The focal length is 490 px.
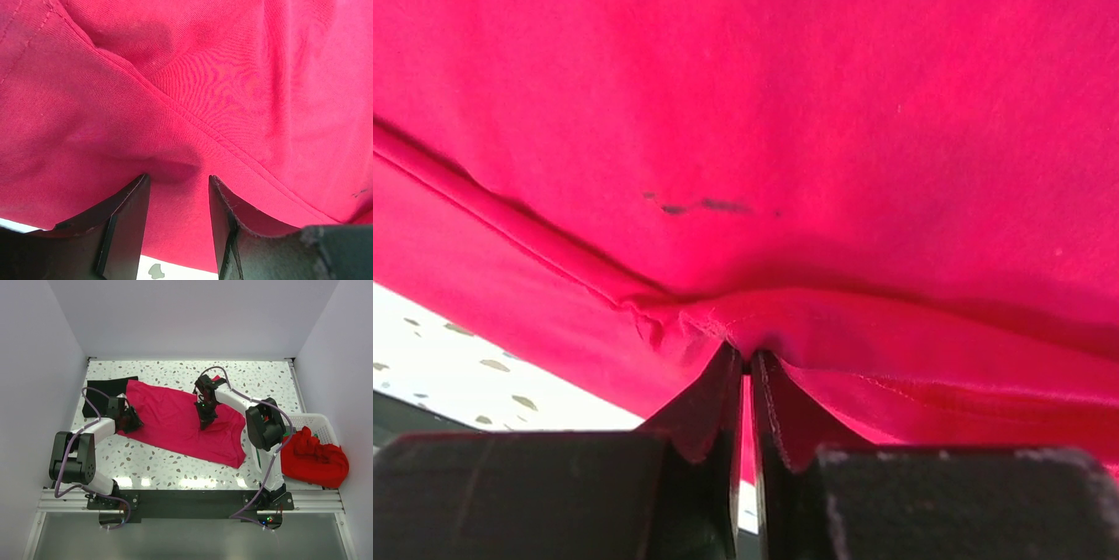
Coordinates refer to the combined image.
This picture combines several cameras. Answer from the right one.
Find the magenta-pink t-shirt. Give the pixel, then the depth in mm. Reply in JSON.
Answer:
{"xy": [839, 107], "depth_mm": 116}

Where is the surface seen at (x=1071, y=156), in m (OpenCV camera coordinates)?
(0.074, -0.028, 0.109)

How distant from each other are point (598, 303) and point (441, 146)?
7.3cm

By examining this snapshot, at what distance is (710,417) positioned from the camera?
0.085 m

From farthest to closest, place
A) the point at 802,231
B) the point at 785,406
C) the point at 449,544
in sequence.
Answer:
the point at 802,231, the point at 785,406, the point at 449,544

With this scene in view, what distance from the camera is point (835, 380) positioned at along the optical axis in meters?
0.169

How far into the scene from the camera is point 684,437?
74 millimetres

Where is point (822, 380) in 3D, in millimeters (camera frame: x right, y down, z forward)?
(27, 36, 170)

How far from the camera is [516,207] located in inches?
6.72

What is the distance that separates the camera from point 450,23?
12.8 centimetres

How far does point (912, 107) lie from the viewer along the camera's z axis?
11.2cm

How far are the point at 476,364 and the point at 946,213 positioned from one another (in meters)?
0.264

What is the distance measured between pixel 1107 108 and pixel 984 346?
0.242ft

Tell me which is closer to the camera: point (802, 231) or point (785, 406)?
point (785, 406)

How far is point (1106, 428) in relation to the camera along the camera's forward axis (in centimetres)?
15.4

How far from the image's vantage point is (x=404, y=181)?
0.168m

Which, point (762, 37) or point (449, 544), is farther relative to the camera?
point (762, 37)

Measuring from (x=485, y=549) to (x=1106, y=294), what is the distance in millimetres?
155
